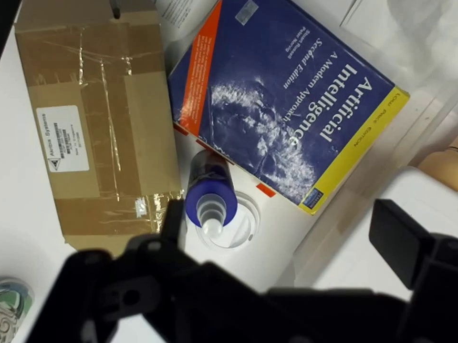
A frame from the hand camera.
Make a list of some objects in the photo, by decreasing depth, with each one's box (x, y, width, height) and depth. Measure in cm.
- white plastic lid: [197, 192, 63, 58], 47.3 cm
- blue textbook: [168, 0, 240, 214], 39.7 cm
- cardboard box: [15, 0, 167, 255], 37.6 cm
- blue bottle: [185, 150, 53, 87], 31.0 cm

